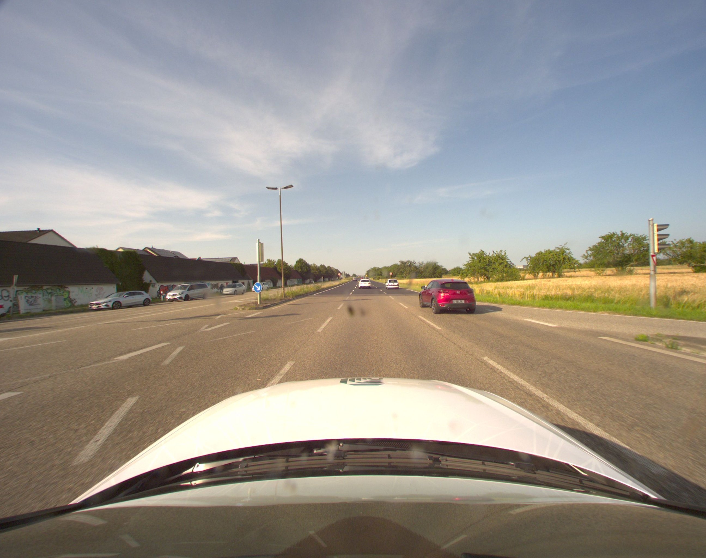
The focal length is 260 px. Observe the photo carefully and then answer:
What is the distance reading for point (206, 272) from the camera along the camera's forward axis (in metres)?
51.1

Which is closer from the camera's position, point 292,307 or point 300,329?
point 300,329

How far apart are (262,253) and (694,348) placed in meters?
16.5

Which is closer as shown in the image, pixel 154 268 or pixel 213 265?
pixel 154 268

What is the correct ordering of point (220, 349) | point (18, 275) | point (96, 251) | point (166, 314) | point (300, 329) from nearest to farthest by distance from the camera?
point (220, 349)
point (300, 329)
point (166, 314)
point (18, 275)
point (96, 251)

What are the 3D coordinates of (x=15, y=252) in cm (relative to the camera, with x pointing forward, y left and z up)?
(2376, 3078, 223)

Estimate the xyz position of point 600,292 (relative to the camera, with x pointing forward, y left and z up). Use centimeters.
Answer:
(1447, -1331, -81)

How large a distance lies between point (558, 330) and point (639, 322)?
140 inches

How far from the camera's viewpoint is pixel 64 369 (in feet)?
15.6

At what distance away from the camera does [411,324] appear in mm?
8736

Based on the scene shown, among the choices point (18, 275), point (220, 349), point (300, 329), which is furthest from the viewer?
point (18, 275)

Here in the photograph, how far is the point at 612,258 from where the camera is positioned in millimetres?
38745

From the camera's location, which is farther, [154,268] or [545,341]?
[154,268]

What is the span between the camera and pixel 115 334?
795 cm

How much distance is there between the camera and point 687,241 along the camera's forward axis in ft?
115

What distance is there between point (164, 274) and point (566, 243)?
60979 millimetres

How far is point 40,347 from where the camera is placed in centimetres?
659

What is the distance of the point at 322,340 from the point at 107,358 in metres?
4.42

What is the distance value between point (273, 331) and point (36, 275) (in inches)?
1225

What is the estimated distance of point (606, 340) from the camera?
6.18m

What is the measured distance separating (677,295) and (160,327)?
66.8ft

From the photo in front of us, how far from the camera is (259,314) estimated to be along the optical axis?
11960 millimetres

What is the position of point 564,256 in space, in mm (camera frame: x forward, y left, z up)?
(39197, -30596, 3067)
